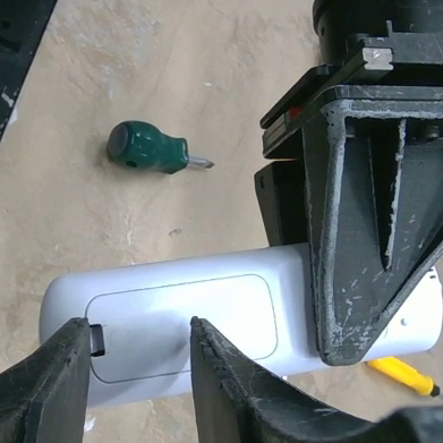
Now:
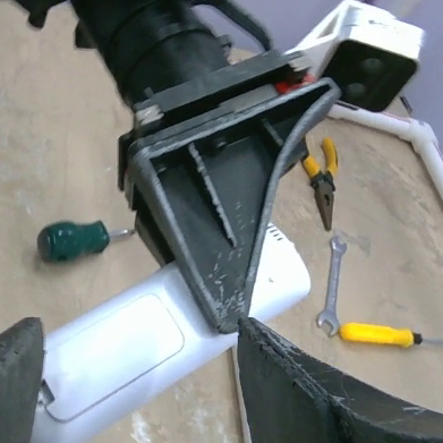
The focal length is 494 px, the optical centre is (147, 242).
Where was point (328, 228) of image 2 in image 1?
hidden
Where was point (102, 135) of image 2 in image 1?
[215, 43]
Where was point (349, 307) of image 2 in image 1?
hidden
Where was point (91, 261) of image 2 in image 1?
[157, 179]
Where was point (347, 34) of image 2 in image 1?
out of view
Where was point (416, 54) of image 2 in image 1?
out of view
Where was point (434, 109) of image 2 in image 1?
out of view
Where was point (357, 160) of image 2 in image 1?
out of view
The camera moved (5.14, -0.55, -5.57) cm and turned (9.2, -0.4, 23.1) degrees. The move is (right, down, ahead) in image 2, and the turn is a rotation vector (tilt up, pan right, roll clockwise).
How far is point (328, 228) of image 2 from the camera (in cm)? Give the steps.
In image 1: hidden, so can't triangulate
Estimated depth ≈ 57.3 cm
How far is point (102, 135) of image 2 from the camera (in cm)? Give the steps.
In image 1: (215, 43)
Lens distortion: small
Without the rotation = (215, 43) rotated by (-9.2, 0.4, -23.1) degrees = (151, 118)
Shift in x = 151 − 102 = 49 px
Pixels from centre = 151 − 147 = 4 px
Depth = (focal length × move right − pixels from centre × move ahead) / shift = (494 × 5.14 − 4 × (-5.57)) / 49 = (2539.16 − (-22.28)) / 49 = 2561.44 / 49 = 52.3 cm
